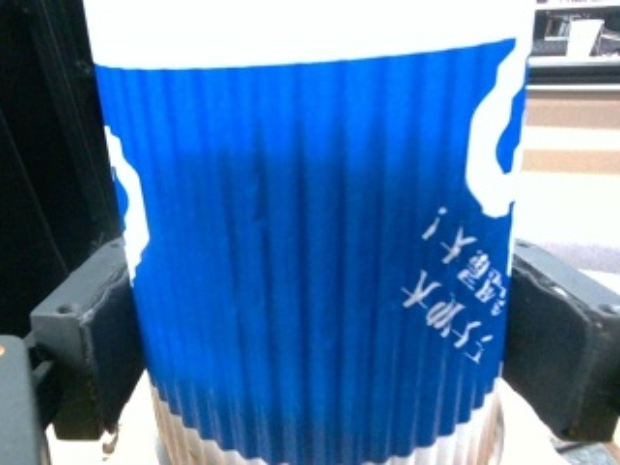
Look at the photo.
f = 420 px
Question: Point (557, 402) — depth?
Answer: 7.4 cm

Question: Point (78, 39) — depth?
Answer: 112.1 cm

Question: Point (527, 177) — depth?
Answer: 137.0 cm

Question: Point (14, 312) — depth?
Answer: 108.3 cm

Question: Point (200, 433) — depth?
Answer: 6.5 cm

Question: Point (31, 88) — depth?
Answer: 107.1 cm

